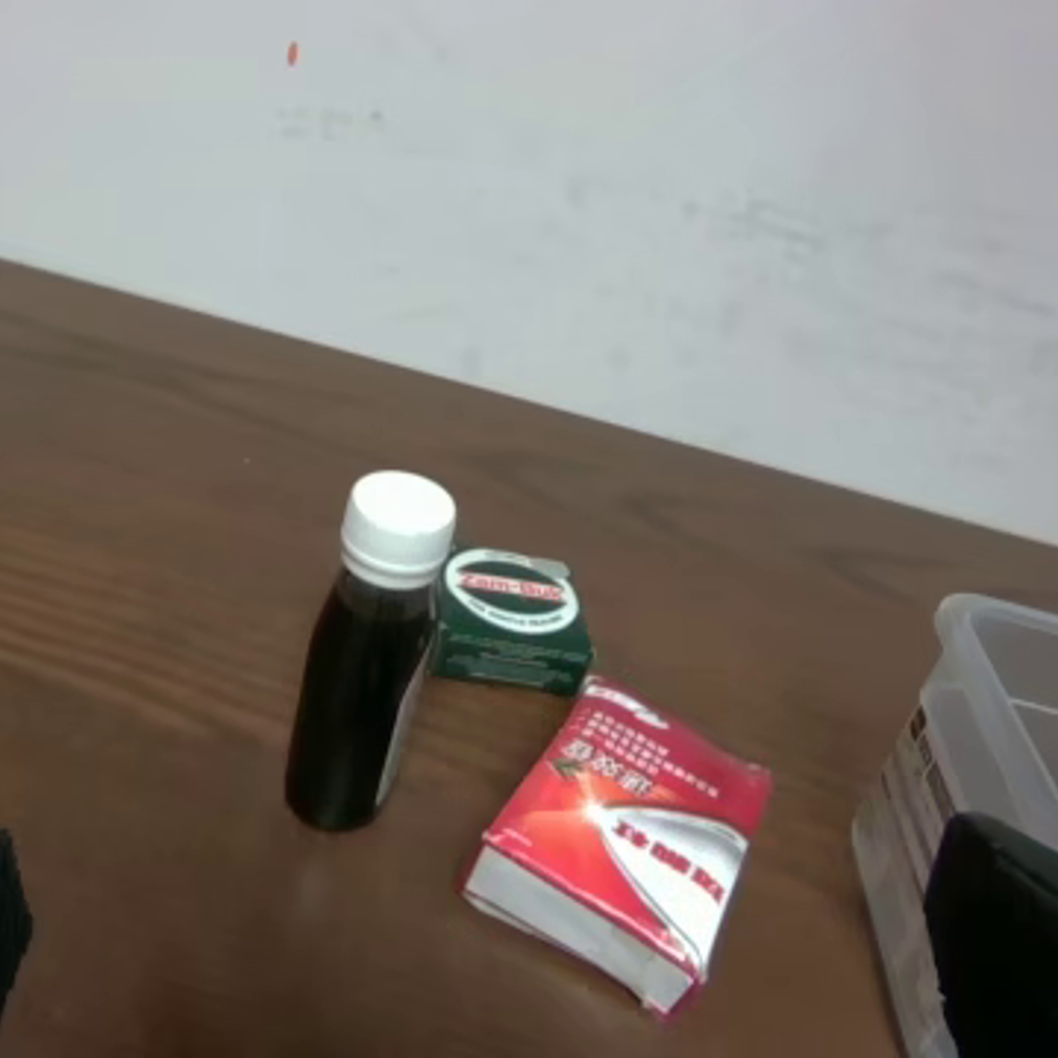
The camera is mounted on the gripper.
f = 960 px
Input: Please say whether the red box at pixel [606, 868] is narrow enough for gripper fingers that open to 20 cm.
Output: yes
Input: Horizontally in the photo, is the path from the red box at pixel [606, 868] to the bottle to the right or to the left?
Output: left
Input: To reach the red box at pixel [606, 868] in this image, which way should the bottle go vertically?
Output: down
